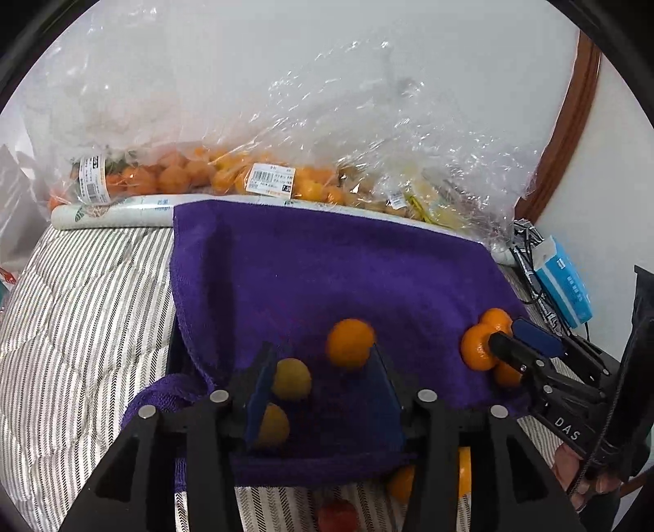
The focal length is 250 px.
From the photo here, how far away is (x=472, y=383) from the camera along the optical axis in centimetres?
18.0

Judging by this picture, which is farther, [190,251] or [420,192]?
[420,192]

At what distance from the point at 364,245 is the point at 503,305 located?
0.183 meters

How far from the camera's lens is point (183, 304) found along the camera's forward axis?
0.132 metres

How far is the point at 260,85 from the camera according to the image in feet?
0.712

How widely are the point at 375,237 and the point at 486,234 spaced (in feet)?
0.590

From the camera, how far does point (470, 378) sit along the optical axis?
0.182 metres

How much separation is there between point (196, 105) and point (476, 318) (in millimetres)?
400

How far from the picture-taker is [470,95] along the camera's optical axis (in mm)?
290

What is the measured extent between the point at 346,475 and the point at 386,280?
0.179 metres

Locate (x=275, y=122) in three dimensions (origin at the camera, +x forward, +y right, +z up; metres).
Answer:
(0.255, -0.058, 0.194)

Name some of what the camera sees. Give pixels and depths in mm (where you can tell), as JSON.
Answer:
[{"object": "bedding", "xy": [82, 327]}, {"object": "purple towel", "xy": [327, 270], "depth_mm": 226}, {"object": "blurred orange", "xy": [350, 343], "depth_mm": 148}]

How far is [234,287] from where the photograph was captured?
188 mm

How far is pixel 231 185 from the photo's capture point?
0.268 metres

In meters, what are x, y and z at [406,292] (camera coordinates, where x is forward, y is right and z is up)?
(0.234, 0.080, -0.008)

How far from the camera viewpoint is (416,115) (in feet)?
0.931

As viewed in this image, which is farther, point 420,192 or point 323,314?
point 420,192

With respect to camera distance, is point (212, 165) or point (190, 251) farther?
point (212, 165)
